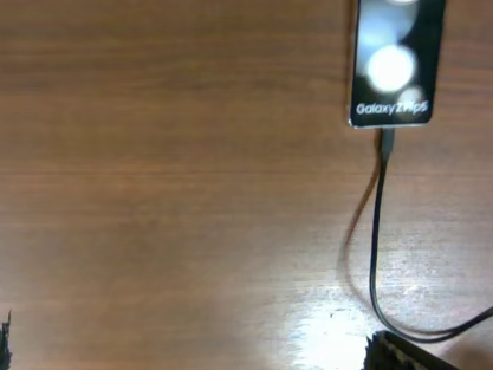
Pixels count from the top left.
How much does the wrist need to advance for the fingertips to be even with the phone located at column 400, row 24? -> ~9.9 in
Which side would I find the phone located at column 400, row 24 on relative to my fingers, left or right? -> Right
